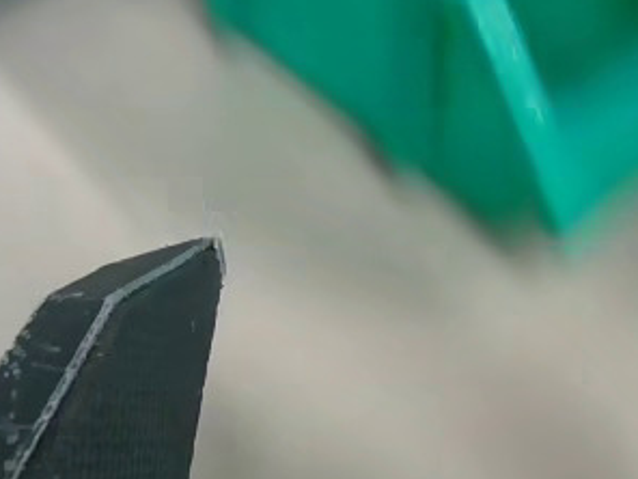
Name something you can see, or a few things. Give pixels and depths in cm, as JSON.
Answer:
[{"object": "bin", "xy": [486, 63], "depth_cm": 16.6}]

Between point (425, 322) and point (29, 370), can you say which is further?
point (425, 322)

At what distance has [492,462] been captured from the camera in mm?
167

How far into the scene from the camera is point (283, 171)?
235 mm

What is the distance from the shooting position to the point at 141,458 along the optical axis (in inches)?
3.07

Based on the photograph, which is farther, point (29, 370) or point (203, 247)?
point (203, 247)

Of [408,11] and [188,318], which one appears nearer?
[188,318]

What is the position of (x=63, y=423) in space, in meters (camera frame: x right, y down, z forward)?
(-0.019, 0.014, 0.067)

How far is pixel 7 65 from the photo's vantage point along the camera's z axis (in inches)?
10.86

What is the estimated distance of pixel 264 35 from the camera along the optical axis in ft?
0.810

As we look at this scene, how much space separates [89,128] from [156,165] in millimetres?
27

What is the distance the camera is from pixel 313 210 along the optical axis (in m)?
0.224

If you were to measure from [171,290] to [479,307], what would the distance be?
0.406 ft

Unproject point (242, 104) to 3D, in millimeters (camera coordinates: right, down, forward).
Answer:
(-22, -40, 256)

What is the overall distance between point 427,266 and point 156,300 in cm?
13.2

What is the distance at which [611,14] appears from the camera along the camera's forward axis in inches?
9.40

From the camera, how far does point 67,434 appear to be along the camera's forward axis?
67 mm

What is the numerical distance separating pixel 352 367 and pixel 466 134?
0.192ft
